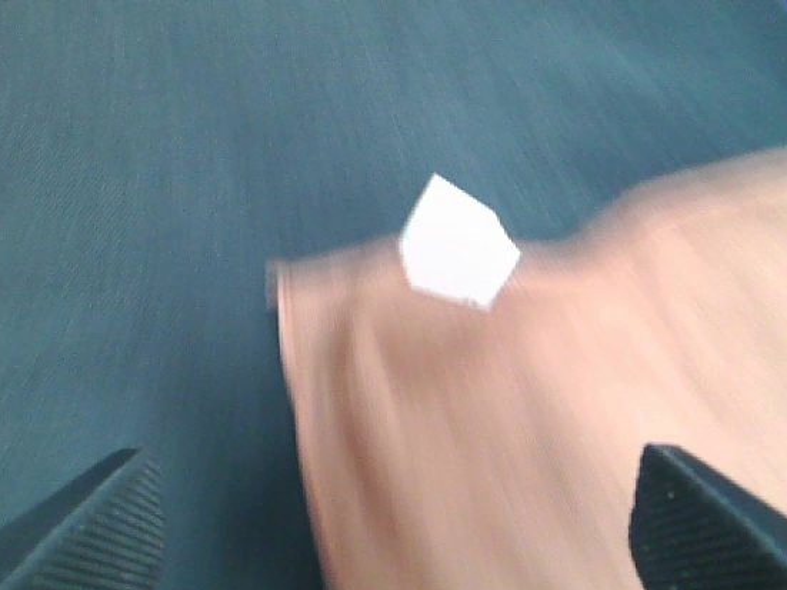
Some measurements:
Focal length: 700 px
Right now, the tag at pixel 457,245 is 0.160m from the gripper tips.
